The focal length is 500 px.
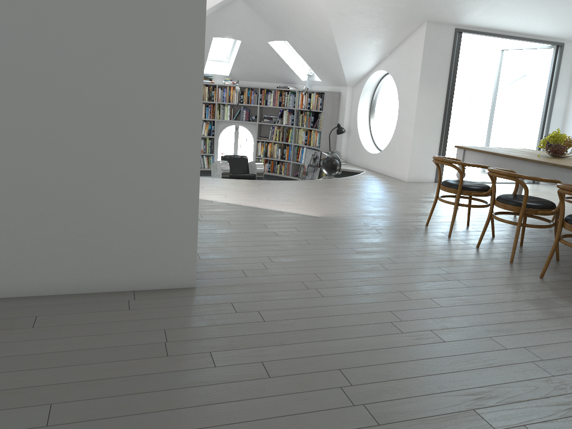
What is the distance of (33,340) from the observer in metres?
2.29

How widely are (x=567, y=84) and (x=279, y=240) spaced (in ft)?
22.8

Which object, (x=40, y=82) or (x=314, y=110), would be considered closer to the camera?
(x=40, y=82)

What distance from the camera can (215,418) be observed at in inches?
72.3

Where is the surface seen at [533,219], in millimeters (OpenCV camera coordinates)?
(2895, 229, 5785)

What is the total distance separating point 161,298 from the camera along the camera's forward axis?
2856mm

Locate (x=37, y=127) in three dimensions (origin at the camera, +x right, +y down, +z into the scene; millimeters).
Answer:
(-1295, -376, 2583)

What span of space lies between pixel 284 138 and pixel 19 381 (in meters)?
9.27

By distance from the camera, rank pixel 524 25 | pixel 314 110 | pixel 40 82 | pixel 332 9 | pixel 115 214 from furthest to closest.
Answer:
pixel 314 110 → pixel 524 25 → pixel 332 9 → pixel 115 214 → pixel 40 82

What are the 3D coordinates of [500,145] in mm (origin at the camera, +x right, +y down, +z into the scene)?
(11978, -3019, 27613)

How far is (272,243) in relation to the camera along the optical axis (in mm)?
4064

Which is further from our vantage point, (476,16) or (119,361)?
(476,16)

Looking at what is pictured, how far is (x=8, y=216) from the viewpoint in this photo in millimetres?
2629

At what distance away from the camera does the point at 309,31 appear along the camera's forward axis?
26.9ft

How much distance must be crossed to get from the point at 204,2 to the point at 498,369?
7.88 ft

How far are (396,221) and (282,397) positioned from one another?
342 cm

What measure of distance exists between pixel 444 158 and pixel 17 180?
152 inches

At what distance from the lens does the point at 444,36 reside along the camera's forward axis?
7.56 metres

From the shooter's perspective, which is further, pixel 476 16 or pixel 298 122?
pixel 298 122

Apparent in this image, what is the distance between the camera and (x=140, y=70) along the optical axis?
8.80 ft

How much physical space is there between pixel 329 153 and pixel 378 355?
621 cm

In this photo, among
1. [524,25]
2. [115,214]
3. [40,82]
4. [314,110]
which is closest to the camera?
[40,82]

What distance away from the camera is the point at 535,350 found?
2.56m
